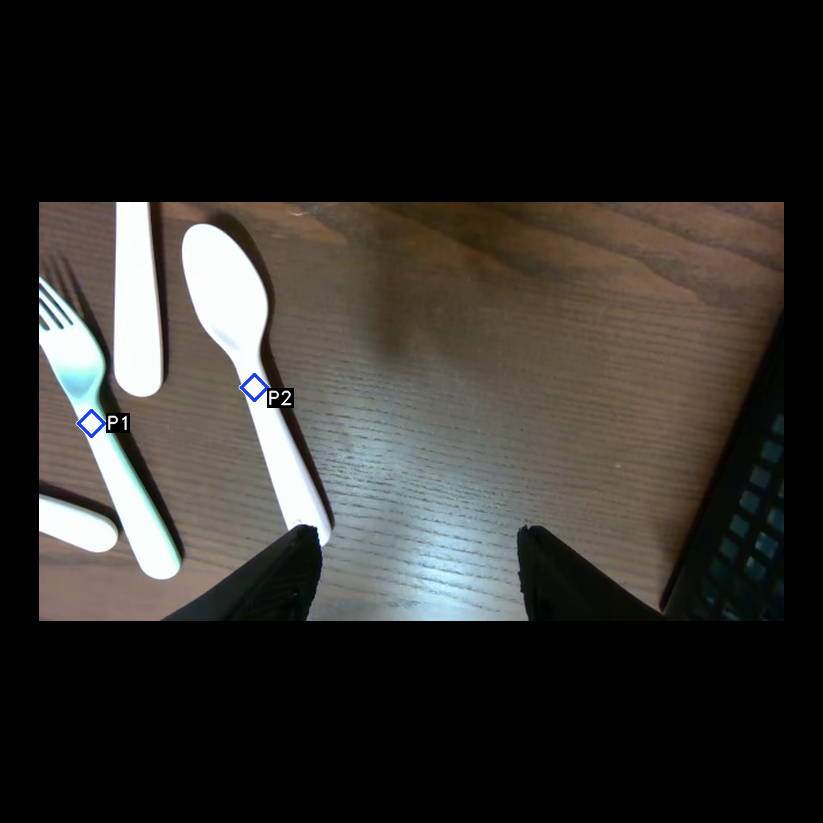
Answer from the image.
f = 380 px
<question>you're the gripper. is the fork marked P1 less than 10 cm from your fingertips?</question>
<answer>no</answer>
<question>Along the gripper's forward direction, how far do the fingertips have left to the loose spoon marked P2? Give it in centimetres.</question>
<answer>9.4</answer>
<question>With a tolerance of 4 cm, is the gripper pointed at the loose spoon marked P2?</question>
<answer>no</answer>
